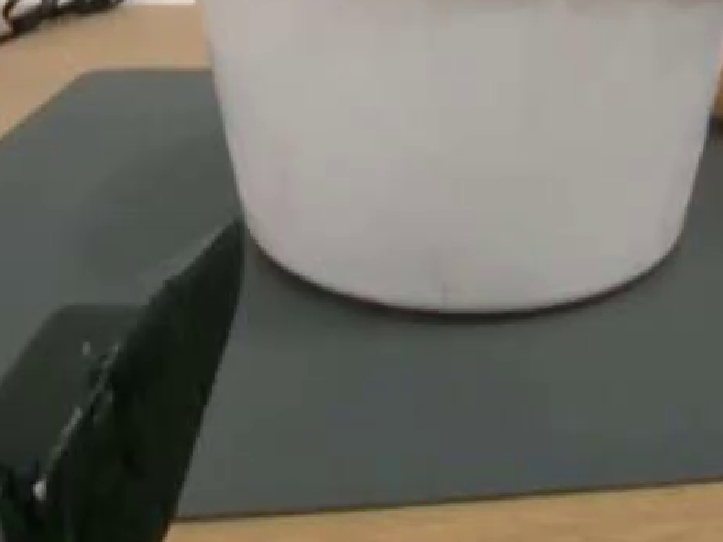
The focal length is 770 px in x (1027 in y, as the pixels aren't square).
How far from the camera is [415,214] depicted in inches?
10.00

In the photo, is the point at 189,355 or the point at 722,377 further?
the point at 722,377

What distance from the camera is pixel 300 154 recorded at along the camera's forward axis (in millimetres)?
262

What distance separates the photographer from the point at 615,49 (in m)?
0.231

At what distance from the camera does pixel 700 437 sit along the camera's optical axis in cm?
21.3

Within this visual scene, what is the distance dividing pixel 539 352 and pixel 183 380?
0.166 meters

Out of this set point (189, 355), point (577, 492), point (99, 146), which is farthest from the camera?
point (99, 146)

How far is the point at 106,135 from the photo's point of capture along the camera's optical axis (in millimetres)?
452

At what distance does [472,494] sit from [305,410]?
5.9cm

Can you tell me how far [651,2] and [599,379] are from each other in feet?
0.300

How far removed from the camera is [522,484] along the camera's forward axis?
0.203 metres

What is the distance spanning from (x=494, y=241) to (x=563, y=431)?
58 millimetres

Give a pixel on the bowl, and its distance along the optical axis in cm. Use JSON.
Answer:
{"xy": [461, 95], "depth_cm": 23.1}

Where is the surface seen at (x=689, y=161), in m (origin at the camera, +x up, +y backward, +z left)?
(0.032, -0.278, -0.126)

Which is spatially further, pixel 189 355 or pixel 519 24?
pixel 519 24

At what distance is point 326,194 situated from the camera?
0.263m

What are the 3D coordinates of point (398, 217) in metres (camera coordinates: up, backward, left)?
(0.013, -0.256, -0.014)

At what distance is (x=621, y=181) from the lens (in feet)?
0.845
